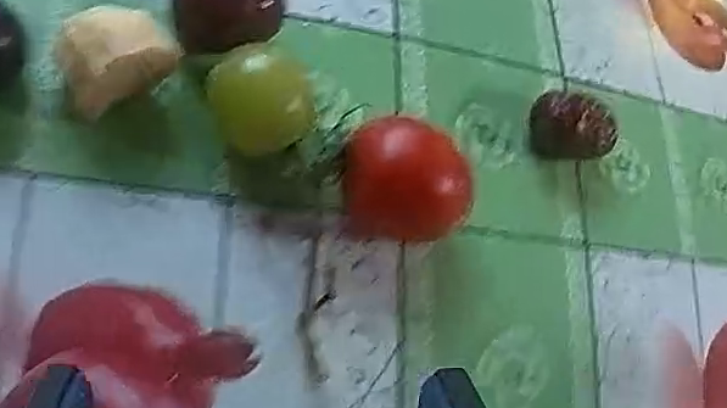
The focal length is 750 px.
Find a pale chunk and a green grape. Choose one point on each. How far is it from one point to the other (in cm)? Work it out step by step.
Pale chunk: at (111, 55), depth ≈ 17.1 cm
Green grape: at (262, 98), depth ≈ 17.7 cm
Offset across the image ≈ 3.6 cm
Depth offset = 17.7 - 17.1 = 0.6 cm
Total distance = √(offset across the image² + depth offset²) = √(3.6² + 0.6²) = 3.6 cm
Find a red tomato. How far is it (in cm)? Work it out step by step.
Location: (407, 179)
Opposite edges: (342, 180), (473, 180)
Apparent size = 473 - 342 = 131 px
Real size ≈ 3.3 cm
Depth = focal length · real size / apparent size = 750 · 3.3 / 131 = 18.9 cm
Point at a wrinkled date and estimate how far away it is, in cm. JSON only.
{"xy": [570, 123], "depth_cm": 20.5}
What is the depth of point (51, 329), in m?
0.17
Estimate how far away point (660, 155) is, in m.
0.23
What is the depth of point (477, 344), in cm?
19.0
